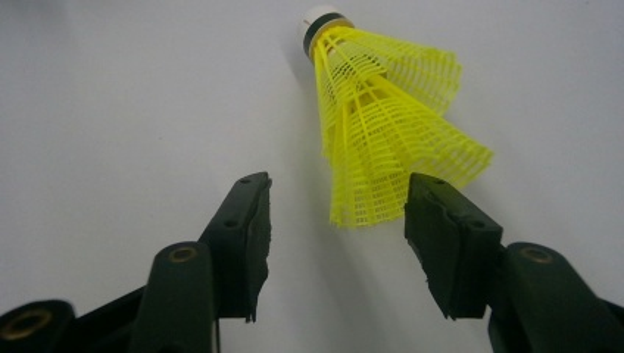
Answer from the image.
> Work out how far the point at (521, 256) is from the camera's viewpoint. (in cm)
Around 6.5 centimeters
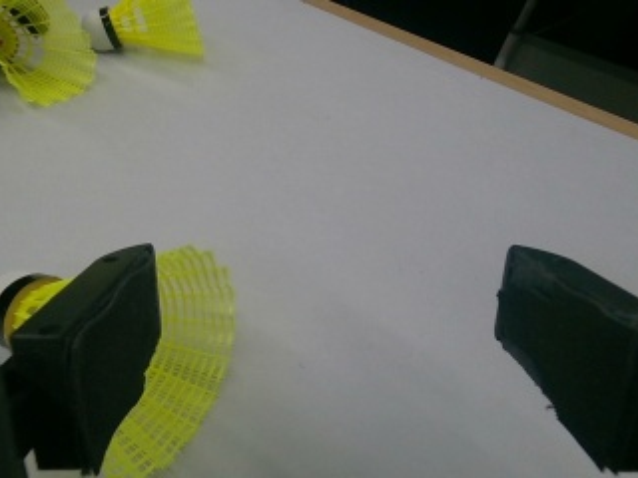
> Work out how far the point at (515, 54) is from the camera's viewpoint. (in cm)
Around 149.8 centimeters
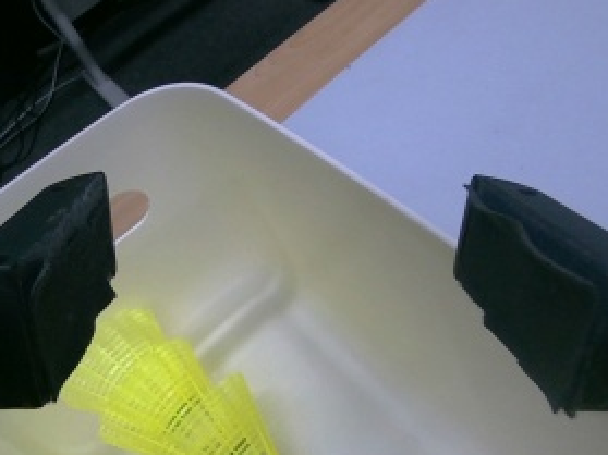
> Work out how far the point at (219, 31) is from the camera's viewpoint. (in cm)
Around 159.9 centimeters
